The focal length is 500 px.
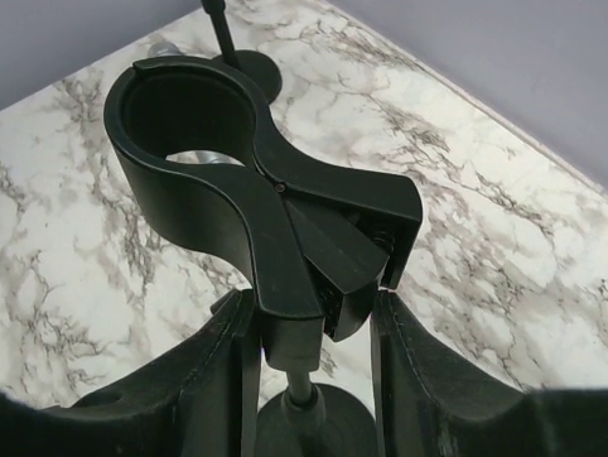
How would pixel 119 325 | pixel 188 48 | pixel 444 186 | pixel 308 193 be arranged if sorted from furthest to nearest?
pixel 188 48 > pixel 444 186 > pixel 119 325 > pixel 308 193

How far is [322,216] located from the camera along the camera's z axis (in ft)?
0.421

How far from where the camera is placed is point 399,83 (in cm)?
60.8

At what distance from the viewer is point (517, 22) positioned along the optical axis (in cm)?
47.7

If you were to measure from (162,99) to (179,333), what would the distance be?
0.349m

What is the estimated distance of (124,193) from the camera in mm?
567

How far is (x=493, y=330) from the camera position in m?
0.426

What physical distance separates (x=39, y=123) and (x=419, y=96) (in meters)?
0.476

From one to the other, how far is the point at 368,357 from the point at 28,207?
416 mm

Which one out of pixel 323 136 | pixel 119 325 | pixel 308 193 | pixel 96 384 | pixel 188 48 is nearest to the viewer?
pixel 308 193

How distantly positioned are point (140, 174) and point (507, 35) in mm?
480

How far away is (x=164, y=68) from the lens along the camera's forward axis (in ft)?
0.494

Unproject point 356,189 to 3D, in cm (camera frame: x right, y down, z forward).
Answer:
(1.4, -1.0, 13.6)

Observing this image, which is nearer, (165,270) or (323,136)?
(165,270)

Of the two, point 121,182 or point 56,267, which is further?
point 121,182

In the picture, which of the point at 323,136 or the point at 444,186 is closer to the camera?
the point at 444,186

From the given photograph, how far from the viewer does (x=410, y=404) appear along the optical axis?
75mm

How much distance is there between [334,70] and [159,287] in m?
0.346

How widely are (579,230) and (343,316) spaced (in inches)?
17.19

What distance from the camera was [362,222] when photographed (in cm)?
13.5

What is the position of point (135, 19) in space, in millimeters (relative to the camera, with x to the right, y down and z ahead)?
(-245, -305, 745)

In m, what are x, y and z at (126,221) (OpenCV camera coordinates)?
(-0.189, -0.007, 0.545)

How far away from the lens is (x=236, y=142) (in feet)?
0.509
